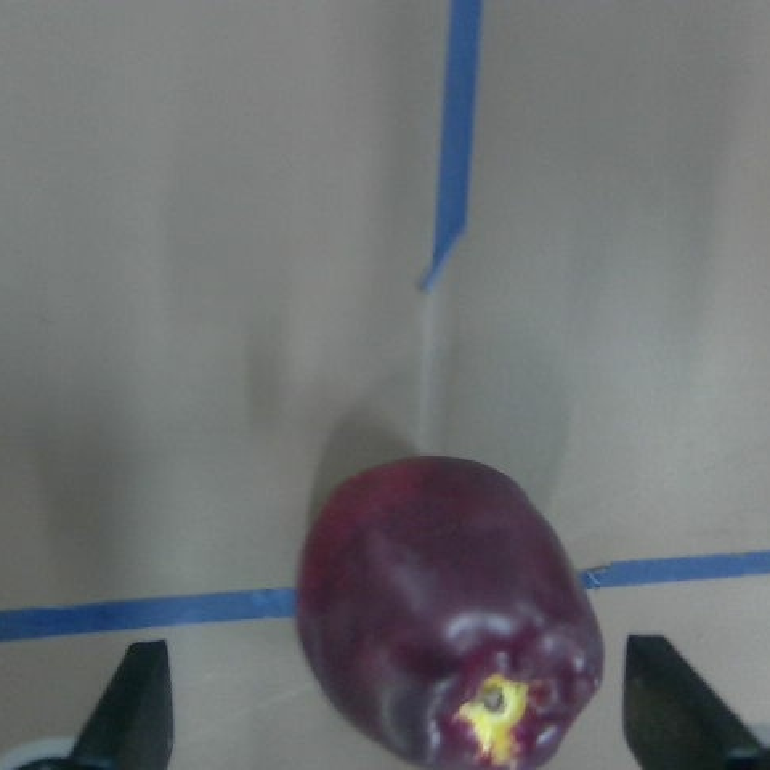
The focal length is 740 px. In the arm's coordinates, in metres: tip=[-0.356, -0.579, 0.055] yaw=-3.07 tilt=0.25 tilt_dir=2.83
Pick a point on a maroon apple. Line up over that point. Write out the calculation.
Maroon apple: at (449, 634)
Going straight down, the gripper lands at: (333, 547)
Error right in the image ~ 0.019 m
Error up in the image ~ -0.005 m
Image right, in the arm's axes = (cos(yaw), sin(yaw)) = (cos(-3.07), sin(-3.07)) = (-0.997, -0.072)
Image up, in the arm's axes = (-sin(yaw), cos(yaw)) = (0.072, -0.997)
Move = error right * image right + error up * image up = 0.019 * (-0.997, -0.072) + (-0.005) * (0.072, -0.997) = (-0.019, 0.004) m
Target = tip + move = (-0.356, -0.579) + (-0.019, 0.004) = (-0.375, -0.575) m
Length of the move = sqrt((-0.019)**2 + 0.004**2) = 0.019 m
Already lined up (within 0.02 m)? 0.019 < 0.02, so yes
